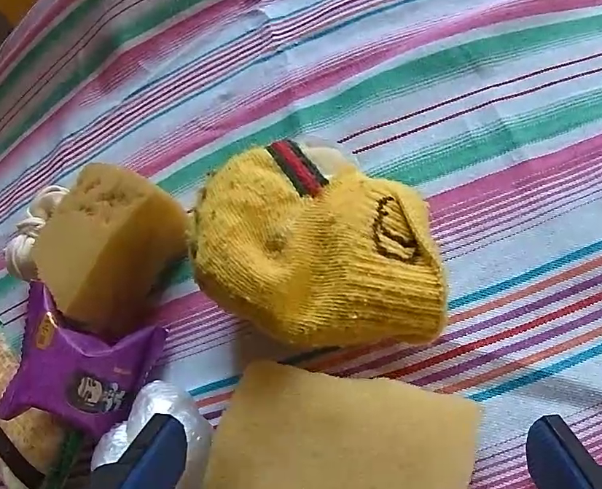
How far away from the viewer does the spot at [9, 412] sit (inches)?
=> 5.4
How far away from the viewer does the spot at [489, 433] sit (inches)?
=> 4.4
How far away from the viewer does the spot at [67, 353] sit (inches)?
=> 5.6
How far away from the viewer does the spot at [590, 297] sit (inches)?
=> 4.6
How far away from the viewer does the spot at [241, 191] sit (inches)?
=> 4.7
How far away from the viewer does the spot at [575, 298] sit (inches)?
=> 4.7
